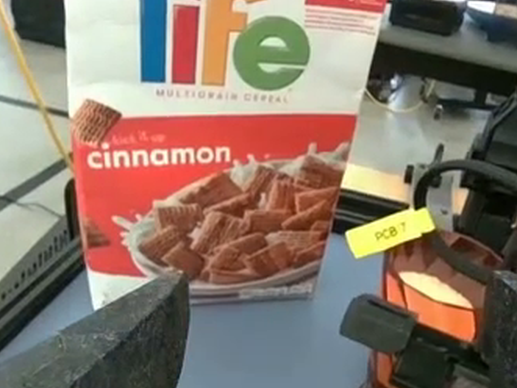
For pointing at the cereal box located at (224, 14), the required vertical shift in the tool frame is up.
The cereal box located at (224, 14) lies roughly 243 millimeters from the fingertips.
